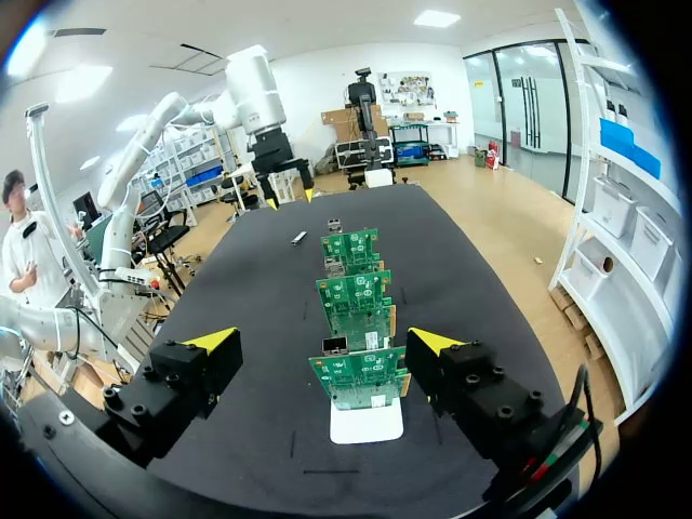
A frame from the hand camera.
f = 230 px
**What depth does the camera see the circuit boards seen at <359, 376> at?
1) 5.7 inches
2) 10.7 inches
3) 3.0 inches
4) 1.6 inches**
1

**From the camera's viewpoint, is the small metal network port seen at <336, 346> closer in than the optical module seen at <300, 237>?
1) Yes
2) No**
1

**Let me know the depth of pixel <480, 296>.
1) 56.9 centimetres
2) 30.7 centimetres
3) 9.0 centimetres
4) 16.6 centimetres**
2

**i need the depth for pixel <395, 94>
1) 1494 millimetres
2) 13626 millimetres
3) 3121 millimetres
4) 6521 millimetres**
3

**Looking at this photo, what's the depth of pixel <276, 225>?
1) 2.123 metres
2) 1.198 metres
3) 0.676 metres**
3

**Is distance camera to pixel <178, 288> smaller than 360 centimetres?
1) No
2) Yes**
2

